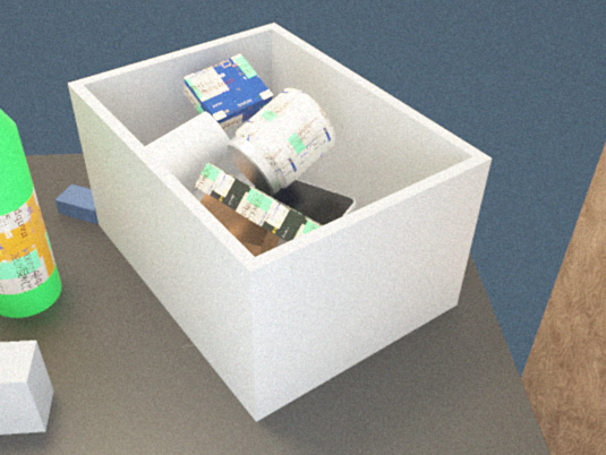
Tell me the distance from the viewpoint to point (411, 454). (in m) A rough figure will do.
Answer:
About 0.73 m
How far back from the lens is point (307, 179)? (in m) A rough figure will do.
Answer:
About 1.05 m
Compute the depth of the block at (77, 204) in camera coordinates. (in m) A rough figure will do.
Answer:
About 0.99 m
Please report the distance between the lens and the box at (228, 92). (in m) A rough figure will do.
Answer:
About 0.90 m
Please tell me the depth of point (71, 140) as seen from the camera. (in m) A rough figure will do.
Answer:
About 2.80 m
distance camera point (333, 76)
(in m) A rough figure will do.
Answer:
About 0.90 m
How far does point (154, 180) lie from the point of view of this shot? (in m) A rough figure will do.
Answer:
About 0.73 m
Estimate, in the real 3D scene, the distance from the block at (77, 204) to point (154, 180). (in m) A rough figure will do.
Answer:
About 0.31 m
